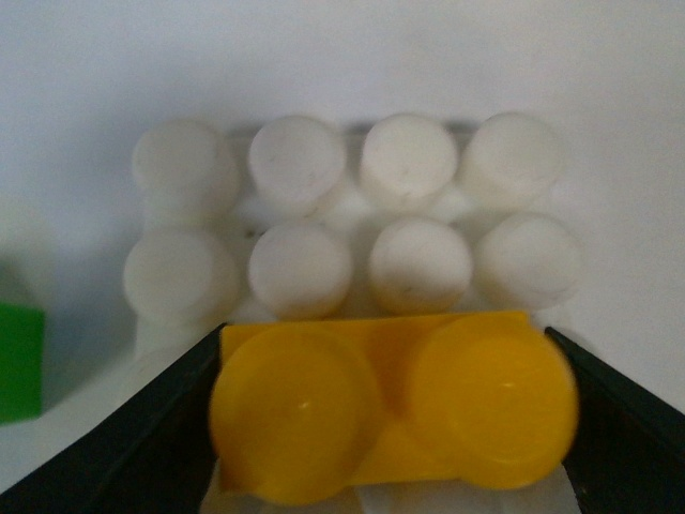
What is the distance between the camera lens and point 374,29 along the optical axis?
0.527 ft

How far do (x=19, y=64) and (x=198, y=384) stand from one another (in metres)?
0.140

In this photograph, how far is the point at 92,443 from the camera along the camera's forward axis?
0.207ft

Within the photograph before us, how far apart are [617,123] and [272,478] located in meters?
0.172

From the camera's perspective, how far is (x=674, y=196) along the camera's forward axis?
0.504 feet

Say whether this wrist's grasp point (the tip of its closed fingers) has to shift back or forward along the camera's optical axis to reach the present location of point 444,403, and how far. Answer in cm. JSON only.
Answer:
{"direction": "back", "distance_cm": 3.3}

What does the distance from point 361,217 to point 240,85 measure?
6.9 centimetres

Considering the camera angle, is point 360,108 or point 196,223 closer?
point 196,223

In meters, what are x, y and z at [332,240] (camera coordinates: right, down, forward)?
(-0.002, -0.006, 0.110)

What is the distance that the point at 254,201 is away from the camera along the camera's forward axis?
0.123 meters

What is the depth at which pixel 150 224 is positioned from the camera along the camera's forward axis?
118mm

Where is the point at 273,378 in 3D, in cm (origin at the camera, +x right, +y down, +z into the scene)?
(-1.1, 1.9, 6.9)

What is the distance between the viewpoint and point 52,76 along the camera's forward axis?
0.475ft

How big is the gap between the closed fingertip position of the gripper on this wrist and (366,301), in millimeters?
17

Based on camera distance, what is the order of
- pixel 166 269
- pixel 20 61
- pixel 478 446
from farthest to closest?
pixel 20 61, pixel 166 269, pixel 478 446

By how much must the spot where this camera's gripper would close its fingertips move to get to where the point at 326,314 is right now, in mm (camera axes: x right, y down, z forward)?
(-14, -6, 7)

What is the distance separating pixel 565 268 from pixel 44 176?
15.7 centimetres

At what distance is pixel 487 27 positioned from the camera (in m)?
0.166

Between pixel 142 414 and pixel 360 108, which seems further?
pixel 360 108

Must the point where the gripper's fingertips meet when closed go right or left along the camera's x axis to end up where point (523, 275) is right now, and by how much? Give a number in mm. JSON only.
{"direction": "right", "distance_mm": 37}

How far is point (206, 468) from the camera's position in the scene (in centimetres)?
8.6

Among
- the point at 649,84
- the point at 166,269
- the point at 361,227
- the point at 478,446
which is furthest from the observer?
the point at 649,84

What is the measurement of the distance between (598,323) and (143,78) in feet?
0.573

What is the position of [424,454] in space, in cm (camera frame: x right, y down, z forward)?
(1.5, 3.5, 7.8)

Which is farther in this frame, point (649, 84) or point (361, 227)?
point (649, 84)

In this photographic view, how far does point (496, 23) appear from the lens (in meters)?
0.167

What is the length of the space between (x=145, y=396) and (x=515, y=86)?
0.523 feet
